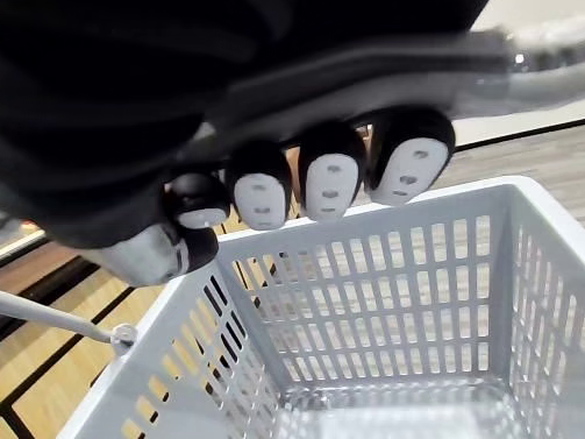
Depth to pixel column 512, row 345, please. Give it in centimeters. 29
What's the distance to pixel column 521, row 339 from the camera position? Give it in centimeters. 27
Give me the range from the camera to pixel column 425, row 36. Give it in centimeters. 7
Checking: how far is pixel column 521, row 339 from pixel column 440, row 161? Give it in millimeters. 247
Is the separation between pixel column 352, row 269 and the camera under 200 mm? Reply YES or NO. NO
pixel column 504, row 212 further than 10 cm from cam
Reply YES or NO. YES
